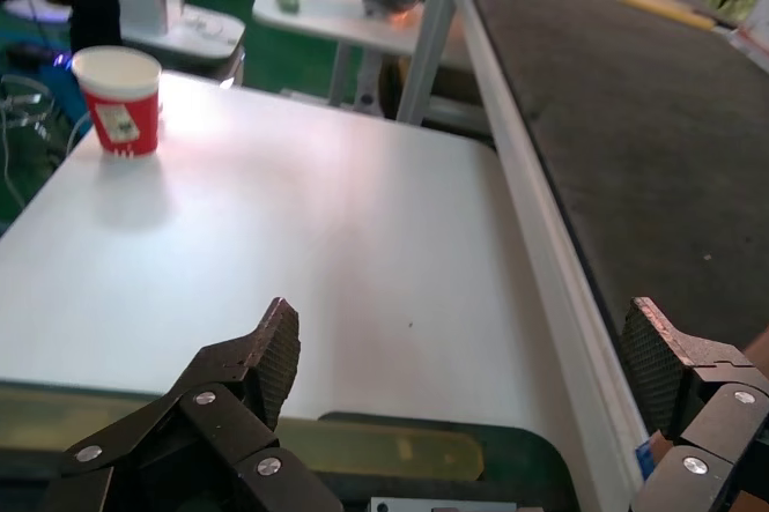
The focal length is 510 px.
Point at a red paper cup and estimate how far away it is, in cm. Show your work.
Position in the image: (123, 97)
Opposite edges: (116, 45), (116, 155)
Size in pixels = 155 - 45 = 110 px
Real size ≈ 12.3 cm
Distance from the camera = focal length · real size / size in pixels = 510 · 12.3 / 110 = 57.0 cm
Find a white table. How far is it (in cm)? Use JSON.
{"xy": [280, 231], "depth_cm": 58.5}
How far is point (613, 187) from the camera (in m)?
0.391
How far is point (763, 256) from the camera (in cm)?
37.9
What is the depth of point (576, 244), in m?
0.319
